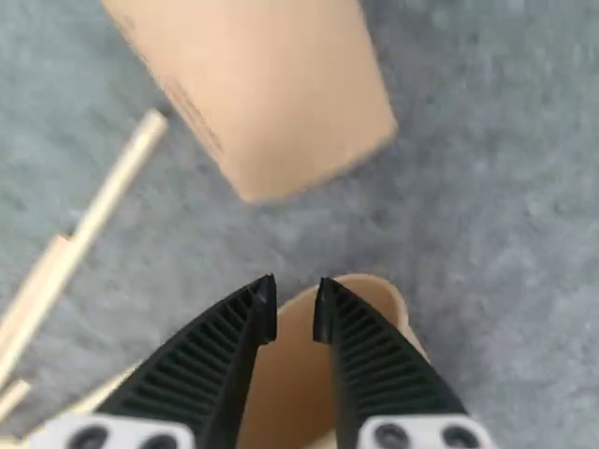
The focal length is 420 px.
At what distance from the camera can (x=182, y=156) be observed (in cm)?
15.9

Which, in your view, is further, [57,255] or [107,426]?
[57,255]

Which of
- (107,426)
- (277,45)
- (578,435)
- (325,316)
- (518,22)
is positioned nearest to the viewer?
(107,426)

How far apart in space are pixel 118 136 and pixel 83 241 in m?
0.04

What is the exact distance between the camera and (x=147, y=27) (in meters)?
0.10

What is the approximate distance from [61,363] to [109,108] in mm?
108

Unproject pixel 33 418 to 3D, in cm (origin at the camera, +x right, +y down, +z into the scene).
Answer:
(-11.5, 8.7, 18.6)

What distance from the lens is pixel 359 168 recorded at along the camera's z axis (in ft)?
0.52

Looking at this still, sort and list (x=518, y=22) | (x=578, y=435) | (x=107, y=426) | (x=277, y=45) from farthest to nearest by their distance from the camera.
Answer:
(x=578, y=435) → (x=518, y=22) → (x=277, y=45) → (x=107, y=426)

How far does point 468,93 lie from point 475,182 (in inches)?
1.29

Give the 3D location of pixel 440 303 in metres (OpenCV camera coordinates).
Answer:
(0.058, 0.033, 0.170)

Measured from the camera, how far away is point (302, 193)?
16.2 centimetres

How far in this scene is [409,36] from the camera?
0.492 ft

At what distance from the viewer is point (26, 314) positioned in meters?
0.17

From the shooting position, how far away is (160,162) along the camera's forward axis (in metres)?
0.16

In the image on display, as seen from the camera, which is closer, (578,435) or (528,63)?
(528,63)

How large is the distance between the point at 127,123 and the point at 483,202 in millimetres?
136

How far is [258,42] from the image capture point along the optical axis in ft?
0.31

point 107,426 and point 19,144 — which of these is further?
point 19,144

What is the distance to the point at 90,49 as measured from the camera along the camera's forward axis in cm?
15.2

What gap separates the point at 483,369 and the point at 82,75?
7.58 inches

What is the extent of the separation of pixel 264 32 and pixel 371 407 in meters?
0.08

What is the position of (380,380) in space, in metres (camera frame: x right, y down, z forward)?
(0.018, 0.034, 0.090)
